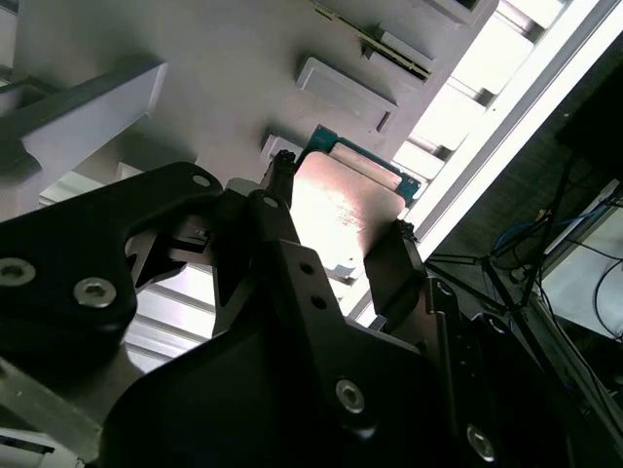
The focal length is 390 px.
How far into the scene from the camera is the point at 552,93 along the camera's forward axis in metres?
0.225

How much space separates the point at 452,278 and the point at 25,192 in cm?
113.4

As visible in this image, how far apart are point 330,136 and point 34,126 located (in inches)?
3.69

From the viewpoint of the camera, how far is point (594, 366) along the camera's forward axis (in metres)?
1.561

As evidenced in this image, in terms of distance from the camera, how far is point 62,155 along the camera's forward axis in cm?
14.0

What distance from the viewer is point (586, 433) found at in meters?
0.086

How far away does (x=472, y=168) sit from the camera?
0.830ft

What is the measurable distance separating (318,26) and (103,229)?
0.565 ft

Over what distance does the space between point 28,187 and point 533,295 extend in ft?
4.144

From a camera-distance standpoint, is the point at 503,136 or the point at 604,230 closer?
the point at 503,136

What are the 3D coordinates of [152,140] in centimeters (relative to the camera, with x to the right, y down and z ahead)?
(-9.7, -5.6, 23.7)

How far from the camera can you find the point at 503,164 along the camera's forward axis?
250mm

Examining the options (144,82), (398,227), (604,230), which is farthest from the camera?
(604,230)

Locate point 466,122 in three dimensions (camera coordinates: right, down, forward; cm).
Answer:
(9.6, -6.7, 23.6)

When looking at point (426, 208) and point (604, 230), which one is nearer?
point (426, 208)

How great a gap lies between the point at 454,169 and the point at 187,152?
6.77 inches

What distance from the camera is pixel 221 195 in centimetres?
10.8

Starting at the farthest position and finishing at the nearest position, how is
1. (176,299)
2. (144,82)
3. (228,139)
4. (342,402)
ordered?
(176,299) → (228,139) → (144,82) → (342,402)

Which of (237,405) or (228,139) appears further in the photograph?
(228,139)

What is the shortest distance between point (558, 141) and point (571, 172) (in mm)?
113

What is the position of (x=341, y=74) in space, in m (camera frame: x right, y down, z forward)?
(0.017, -0.084, 0.205)

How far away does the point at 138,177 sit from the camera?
94 mm

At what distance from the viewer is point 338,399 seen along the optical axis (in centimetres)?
6.1
